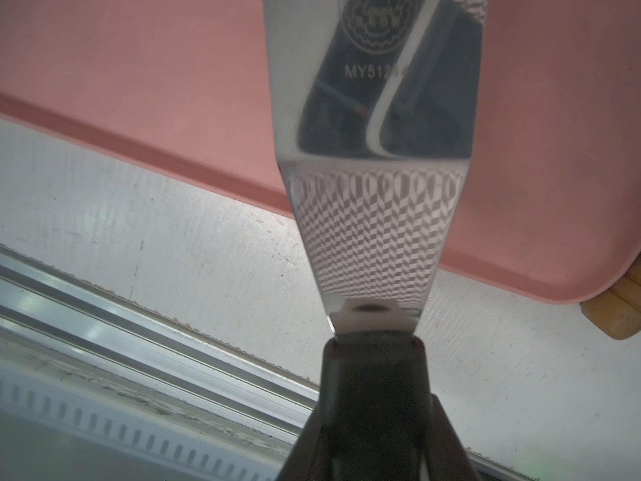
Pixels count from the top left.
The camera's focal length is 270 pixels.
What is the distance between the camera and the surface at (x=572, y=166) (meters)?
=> Close to 0.123 m.
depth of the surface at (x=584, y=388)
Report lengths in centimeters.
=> I'd estimate 16.7 cm.
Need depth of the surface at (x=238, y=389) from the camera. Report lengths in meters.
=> Roughly 0.210 m.
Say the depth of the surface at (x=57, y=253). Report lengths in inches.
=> The camera is 7.6 in from the surface at (x=57, y=253).
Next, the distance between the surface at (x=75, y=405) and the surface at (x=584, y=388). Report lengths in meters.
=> 0.383 m or so.
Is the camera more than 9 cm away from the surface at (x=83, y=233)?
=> Yes.
